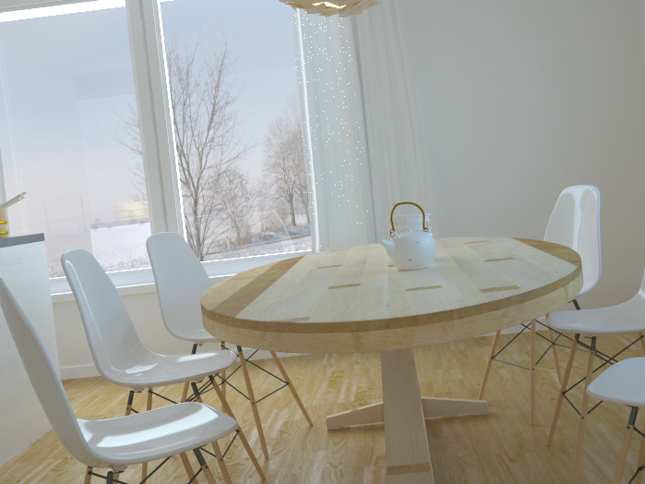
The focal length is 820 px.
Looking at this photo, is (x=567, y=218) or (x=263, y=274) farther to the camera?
(x=567, y=218)

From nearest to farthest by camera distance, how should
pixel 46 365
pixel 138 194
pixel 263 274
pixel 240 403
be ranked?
1. pixel 46 365
2. pixel 263 274
3. pixel 240 403
4. pixel 138 194

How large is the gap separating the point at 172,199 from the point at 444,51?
1.95 metres

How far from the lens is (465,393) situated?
3.79 metres

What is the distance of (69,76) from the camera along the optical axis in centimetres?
525

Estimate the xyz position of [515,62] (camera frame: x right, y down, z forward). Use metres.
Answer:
(1.18, -1.10, 4.93)

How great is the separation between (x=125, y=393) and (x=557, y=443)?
260 cm

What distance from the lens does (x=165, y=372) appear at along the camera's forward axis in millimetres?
2827

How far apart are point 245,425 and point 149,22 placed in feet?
8.98

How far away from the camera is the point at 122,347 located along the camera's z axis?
2.87 meters

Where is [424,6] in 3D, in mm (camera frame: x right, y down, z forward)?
(631, -1454, 4947)

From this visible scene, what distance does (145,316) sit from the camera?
5225mm

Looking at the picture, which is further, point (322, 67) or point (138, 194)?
point (138, 194)

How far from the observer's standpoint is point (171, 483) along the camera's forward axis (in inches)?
121

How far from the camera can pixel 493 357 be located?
3555 mm

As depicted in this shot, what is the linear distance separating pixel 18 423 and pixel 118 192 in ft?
6.24

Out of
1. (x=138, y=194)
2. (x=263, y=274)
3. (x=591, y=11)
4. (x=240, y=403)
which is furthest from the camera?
(x=138, y=194)

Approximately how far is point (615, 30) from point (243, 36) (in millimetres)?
2307

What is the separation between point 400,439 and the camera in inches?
85.1

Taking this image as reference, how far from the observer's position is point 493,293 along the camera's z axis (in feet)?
6.06

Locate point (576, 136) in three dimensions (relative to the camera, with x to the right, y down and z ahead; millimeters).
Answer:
(1555, -647, 4931)

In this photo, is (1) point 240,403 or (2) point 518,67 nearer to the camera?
(1) point 240,403

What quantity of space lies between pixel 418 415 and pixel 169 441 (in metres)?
0.64
